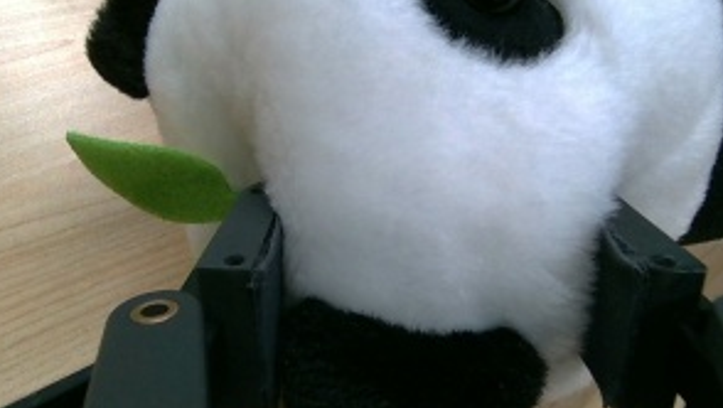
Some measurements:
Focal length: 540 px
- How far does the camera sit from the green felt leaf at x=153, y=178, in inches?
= 4.6
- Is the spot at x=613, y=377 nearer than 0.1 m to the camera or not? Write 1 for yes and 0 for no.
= 1
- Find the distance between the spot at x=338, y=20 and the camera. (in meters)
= 0.092
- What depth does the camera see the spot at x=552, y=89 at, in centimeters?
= 9.2
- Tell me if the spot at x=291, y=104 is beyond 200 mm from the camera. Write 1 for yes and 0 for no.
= 0
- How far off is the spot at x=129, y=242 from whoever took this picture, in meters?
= 0.148
